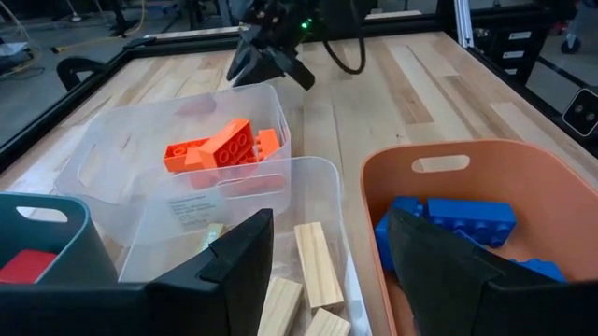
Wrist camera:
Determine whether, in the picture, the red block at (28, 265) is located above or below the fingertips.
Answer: below
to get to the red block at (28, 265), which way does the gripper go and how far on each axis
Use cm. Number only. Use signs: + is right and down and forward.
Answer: (-22.8, 9.6, 10.1)
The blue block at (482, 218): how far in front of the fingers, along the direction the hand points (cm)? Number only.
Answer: 11.0
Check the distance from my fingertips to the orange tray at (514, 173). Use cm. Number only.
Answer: 20.7
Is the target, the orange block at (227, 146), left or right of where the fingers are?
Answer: left
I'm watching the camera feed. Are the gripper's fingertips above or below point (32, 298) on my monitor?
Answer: above
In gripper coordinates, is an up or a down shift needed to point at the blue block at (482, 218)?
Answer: down
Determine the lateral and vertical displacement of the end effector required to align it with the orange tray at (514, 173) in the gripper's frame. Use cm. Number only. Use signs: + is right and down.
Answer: (15.9, 2.8)
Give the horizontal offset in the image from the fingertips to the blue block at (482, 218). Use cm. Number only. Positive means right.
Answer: 12.9
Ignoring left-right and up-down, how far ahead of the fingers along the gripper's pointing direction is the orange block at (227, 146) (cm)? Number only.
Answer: 19.8
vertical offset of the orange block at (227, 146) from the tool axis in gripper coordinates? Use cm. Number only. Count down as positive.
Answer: 2.5
